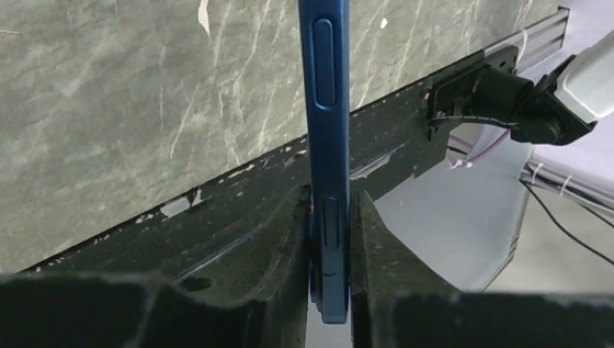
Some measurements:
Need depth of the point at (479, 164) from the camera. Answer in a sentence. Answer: The camera sees the point at (479, 164) at a depth of 67.8 cm.
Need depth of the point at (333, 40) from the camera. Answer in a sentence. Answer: The camera sees the point at (333, 40) at a depth of 8.6 cm.
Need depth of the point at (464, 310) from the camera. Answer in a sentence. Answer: The camera sees the point at (464, 310) at a depth of 3.3 cm.
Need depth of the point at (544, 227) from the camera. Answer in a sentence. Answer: The camera sees the point at (544, 227) at a depth of 99.3 cm.
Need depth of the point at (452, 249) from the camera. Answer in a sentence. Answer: The camera sees the point at (452, 249) at a depth of 74.1 cm.
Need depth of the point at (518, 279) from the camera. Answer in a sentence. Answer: The camera sees the point at (518, 279) at a depth of 115.2 cm.
